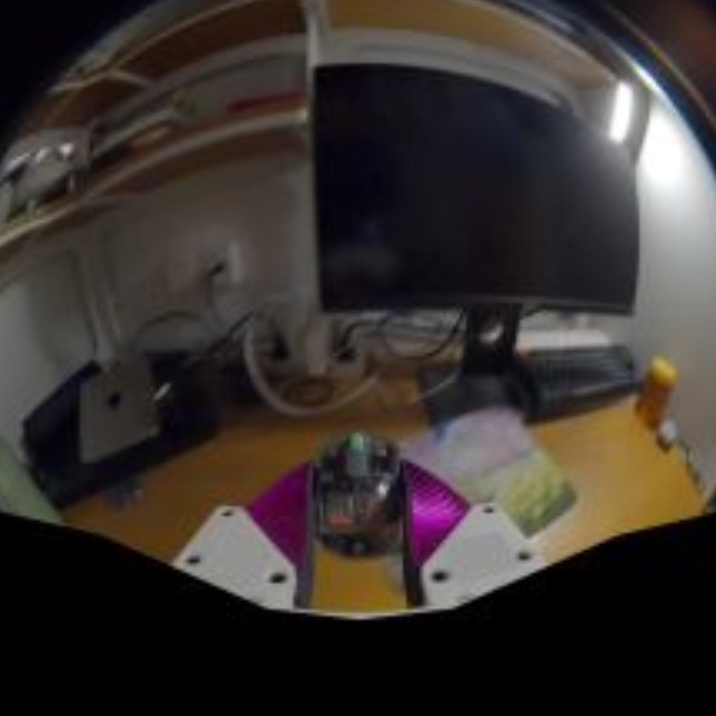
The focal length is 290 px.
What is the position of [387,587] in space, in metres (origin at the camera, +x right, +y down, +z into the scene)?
(0.029, 0.225, 0.216)

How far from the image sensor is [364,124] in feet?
0.795

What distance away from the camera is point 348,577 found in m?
0.228

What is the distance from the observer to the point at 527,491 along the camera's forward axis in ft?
0.966

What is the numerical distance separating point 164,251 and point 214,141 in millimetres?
382

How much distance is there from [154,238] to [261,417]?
493mm

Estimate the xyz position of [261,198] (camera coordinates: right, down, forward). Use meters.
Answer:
(-0.189, -0.312, 0.485)

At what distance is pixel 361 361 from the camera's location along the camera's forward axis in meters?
0.548

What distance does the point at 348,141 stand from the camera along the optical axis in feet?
0.831

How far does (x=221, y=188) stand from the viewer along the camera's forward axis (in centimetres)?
46.8

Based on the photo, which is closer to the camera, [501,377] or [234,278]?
[501,377]

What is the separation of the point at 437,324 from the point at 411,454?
338 mm

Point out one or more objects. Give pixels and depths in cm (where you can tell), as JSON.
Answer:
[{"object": "greenish packet", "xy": [511, 471], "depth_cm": 32.7}, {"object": "keyboard", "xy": [581, 377], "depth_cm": 40.6}, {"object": "wooden desk", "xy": [188, 484], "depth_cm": 32.2}, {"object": "grey box", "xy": [114, 404], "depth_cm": 37.6}, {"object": "large dark monitor", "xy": [471, 178], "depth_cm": 27.0}, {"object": "small mouse", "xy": [351, 487]}]

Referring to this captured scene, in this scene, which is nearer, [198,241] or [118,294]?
[198,241]

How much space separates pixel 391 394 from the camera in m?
0.501

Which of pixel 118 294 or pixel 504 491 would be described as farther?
pixel 118 294

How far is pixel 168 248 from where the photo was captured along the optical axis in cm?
52.4

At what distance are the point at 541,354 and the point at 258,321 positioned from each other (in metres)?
0.576
